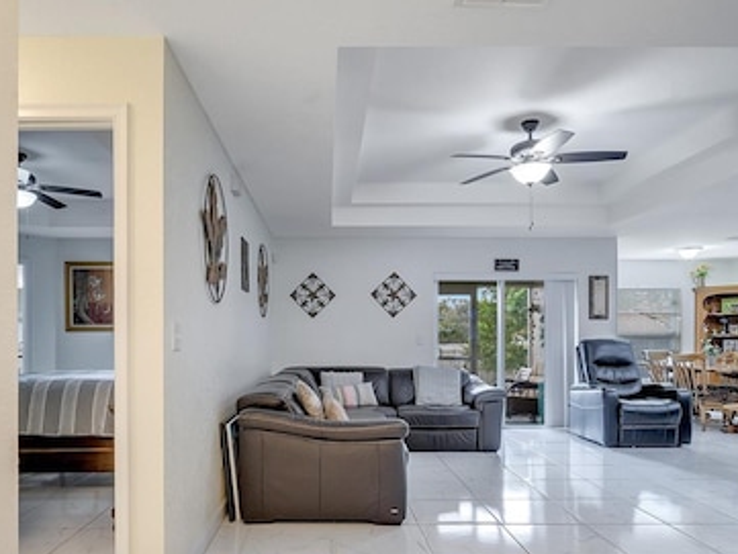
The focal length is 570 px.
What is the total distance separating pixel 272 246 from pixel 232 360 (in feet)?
11.0

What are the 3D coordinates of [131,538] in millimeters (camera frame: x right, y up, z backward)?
(-1027, -1131, -2280)

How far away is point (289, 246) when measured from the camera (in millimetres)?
7519

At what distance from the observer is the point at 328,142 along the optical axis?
389 centimetres

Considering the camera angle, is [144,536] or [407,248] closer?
[144,536]

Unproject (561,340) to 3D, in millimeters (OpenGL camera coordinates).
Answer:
(2593, -897, -7844)

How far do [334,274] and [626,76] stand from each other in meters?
4.35

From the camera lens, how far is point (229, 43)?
2567 mm

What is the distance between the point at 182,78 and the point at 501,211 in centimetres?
479

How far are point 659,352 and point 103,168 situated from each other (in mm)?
8568

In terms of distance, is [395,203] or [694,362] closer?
[395,203]

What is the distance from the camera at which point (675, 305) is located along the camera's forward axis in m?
10.9

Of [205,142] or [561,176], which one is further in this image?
[561,176]

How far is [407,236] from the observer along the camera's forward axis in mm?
7503

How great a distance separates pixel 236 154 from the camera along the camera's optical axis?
406 centimetres

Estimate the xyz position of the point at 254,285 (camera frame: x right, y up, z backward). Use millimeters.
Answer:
(-1129, -97, -5479)

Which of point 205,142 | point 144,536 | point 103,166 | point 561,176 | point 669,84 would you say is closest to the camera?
point 144,536

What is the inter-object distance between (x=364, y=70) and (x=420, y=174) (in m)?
3.25

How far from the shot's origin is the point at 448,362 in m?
7.68

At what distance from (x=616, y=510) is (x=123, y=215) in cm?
369

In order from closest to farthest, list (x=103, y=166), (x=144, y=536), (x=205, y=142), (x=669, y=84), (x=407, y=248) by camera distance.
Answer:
(x=144, y=536)
(x=205, y=142)
(x=669, y=84)
(x=103, y=166)
(x=407, y=248)

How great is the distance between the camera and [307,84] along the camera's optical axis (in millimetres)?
2990

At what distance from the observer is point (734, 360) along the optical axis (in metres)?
8.35
